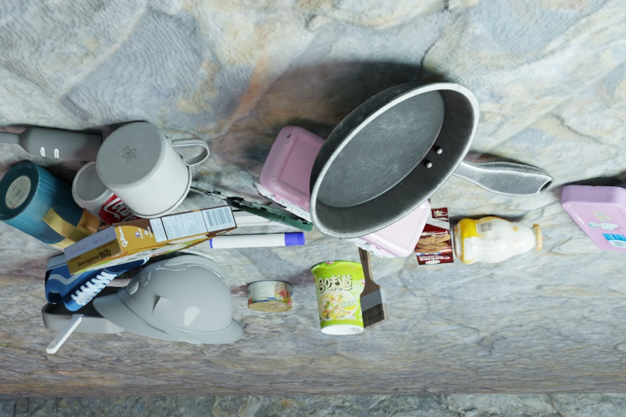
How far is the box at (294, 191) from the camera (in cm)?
72.1
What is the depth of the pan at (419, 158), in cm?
65.6
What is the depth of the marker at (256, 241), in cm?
96.5
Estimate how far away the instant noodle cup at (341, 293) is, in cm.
109.0
